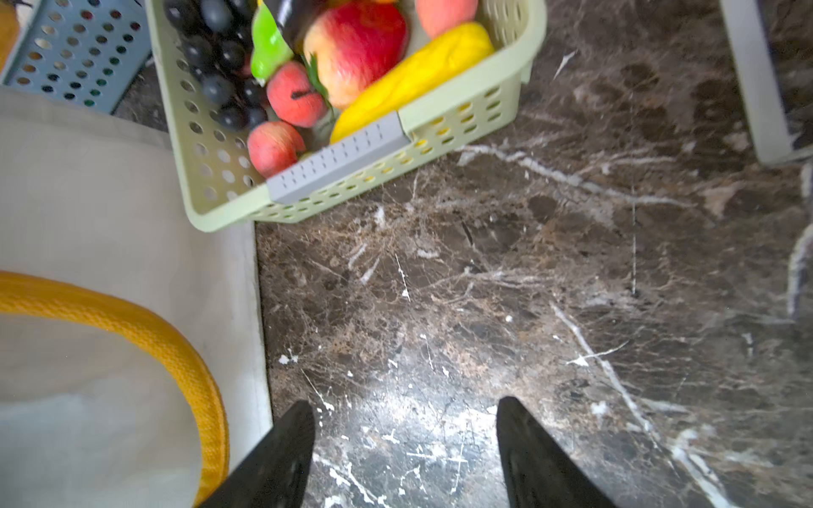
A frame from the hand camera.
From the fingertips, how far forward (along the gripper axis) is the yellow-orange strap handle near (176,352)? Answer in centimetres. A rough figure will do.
Approximately 6 cm

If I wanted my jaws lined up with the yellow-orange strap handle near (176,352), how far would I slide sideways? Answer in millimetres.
129 mm to the left

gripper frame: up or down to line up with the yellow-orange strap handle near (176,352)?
Down

